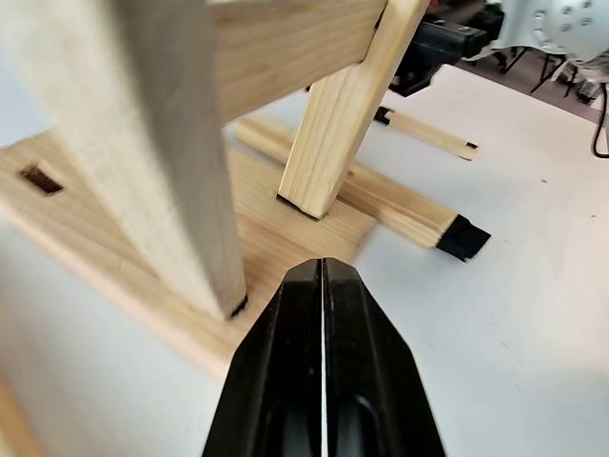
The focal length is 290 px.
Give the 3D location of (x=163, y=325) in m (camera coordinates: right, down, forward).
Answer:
(-0.076, 0.039, 0.145)

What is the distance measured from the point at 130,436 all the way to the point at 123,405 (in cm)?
1.4

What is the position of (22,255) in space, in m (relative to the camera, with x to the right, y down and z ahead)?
(-0.170, 0.005, 0.167)

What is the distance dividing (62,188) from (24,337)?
0.100 meters

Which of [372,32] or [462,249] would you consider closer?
[372,32]

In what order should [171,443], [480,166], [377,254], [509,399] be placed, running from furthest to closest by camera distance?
1. [480,166]
2. [377,254]
3. [509,399]
4. [171,443]

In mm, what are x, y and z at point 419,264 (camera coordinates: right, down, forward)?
(76, 12, 211)

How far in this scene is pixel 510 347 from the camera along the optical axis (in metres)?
0.178

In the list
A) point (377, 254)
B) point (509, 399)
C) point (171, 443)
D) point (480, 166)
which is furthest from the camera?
point (480, 166)

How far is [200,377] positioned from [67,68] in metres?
0.128

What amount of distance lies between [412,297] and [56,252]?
8.50 inches

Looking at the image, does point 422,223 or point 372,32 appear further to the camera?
point 422,223

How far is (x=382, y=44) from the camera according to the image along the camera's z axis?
5.50 inches

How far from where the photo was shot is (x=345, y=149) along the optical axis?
17.8 cm

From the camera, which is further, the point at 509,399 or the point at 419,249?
the point at 419,249

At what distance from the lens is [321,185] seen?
199mm

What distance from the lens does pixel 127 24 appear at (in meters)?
0.051

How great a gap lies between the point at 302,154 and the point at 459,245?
13.1 cm

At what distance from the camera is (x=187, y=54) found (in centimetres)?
6.4

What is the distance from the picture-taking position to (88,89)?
64mm

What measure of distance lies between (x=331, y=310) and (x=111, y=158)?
7.4cm

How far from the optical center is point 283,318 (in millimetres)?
67

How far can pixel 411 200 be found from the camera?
0.233m
